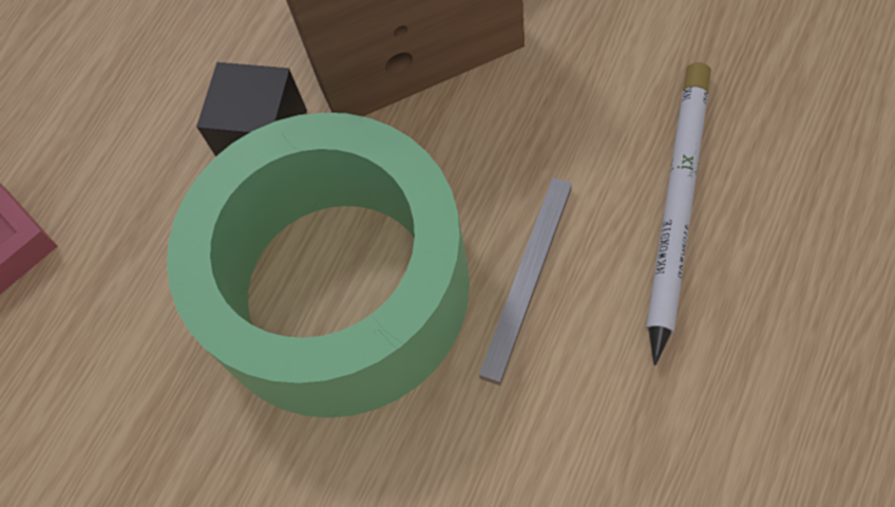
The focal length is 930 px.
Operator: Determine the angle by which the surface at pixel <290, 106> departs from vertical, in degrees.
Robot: 0 degrees.
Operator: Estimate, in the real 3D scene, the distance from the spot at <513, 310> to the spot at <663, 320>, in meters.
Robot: 0.06 metres.
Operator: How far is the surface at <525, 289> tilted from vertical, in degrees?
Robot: 89 degrees.
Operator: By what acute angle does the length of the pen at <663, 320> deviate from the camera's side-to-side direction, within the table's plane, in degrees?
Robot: 77 degrees.
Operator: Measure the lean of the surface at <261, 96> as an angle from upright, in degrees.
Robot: 90 degrees.
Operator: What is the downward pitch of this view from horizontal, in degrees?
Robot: 65 degrees.
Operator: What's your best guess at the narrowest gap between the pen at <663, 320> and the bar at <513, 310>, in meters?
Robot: 0.04 metres.
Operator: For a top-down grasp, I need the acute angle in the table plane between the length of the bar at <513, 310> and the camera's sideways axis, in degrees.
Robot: 69 degrees.
